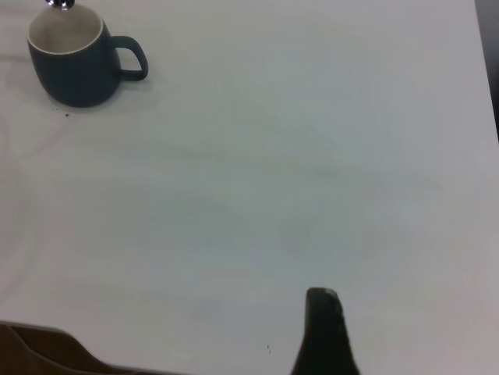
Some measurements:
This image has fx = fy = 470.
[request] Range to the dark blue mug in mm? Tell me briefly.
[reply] Estimated at 498mm.
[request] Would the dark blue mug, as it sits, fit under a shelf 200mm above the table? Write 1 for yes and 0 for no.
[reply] 1
